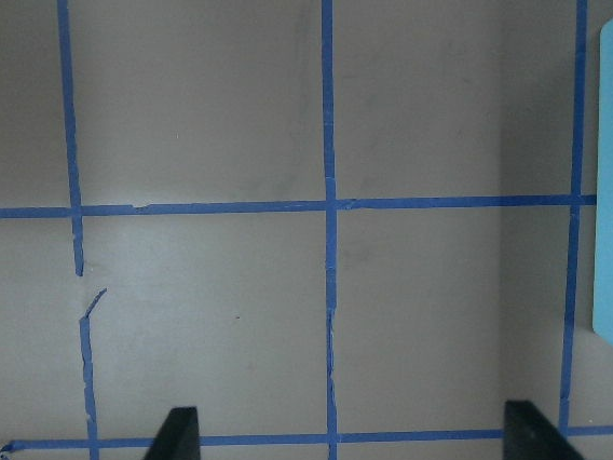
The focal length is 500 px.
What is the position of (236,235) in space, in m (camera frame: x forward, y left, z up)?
(0.488, 0.068, -0.006)

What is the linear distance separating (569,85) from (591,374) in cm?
29.0

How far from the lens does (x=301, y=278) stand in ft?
1.619

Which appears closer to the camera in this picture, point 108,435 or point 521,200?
point 521,200

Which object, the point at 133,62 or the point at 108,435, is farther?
the point at 108,435

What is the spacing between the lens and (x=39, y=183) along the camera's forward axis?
48.3 centimetres

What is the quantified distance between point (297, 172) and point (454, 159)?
0.498 ft

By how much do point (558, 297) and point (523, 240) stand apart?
6.9 centimetres

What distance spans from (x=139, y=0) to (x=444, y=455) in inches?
21.19

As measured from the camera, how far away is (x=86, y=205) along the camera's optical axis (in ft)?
1.592

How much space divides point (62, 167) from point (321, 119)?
252mm

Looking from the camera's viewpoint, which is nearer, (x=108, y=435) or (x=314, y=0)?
(x=314, y=0)

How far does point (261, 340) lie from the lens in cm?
50.2

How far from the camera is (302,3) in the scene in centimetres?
45.8

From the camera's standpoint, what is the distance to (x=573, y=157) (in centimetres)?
47.5

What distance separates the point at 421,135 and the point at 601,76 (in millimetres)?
175

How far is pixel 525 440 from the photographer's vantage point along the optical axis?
0.130 m

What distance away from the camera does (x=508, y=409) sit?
0.467 ft

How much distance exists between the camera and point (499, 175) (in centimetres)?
47.8

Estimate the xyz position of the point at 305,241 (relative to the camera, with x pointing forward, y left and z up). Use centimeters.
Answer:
(48.8, 0.0, -1.1)

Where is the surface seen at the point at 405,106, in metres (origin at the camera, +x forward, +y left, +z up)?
(0.470, -0.093, 0.117)
